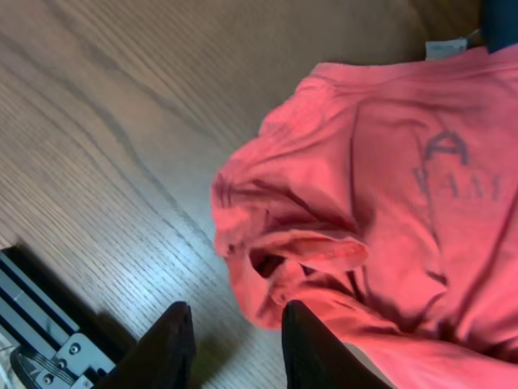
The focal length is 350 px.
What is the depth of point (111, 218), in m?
0.326
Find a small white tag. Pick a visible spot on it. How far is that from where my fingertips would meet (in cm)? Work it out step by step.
Where the fingertips would meet: at (234, 319), depth ≈ 9.5 cm
Small white tag: at (445, 49), depth ≈ 28.7 cm
Forward = object depth − fingertip depth = 28.7 − 9.5 = 19.2 cm
Right of the fingertips ≈ 17.2 cm
Down from the fingertips ≈ -15.4 cm
Total distance = √(forward² + right² + down²) = √(19.2² + 17.2² + (-15.4)²) = 30.0 cm
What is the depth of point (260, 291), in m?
0.308
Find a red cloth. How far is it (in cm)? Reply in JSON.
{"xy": [397, 195], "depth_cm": 31.0}
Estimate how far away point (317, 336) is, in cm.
7.3
